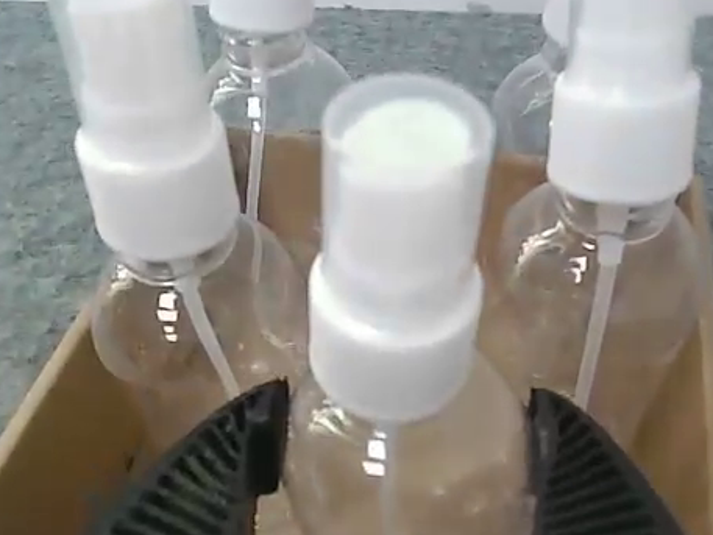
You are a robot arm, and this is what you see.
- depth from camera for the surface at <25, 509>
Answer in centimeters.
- About 18.3 cm.
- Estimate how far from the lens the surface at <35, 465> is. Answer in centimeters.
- About 18.6 cm.
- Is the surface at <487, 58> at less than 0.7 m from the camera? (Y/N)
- Y.
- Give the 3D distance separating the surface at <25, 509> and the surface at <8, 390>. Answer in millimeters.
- About 57 mm.
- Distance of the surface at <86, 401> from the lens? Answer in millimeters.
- About 206 mm.
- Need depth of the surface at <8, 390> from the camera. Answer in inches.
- About 9.0 in.
